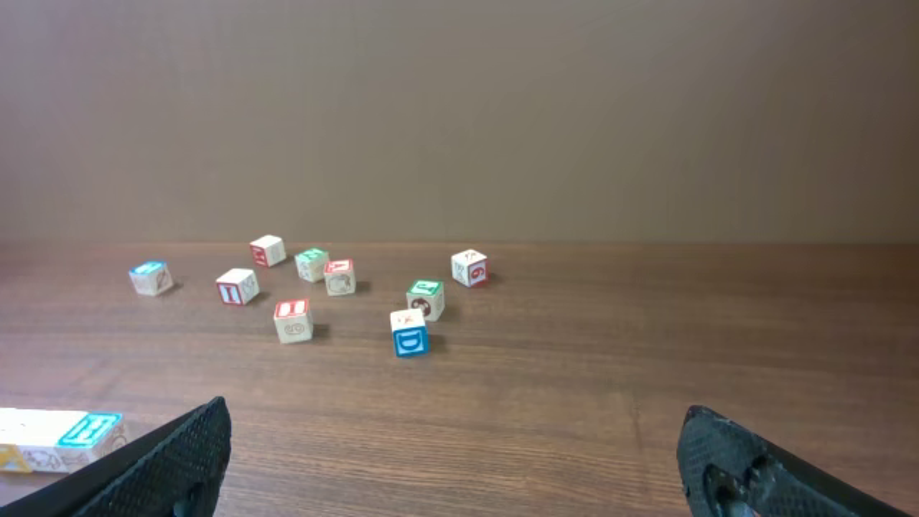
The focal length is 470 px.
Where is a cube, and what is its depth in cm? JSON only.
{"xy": [407, 320], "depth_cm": 41.8}
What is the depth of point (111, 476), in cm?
6.3
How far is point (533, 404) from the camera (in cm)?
35.8
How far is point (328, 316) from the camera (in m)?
0.493
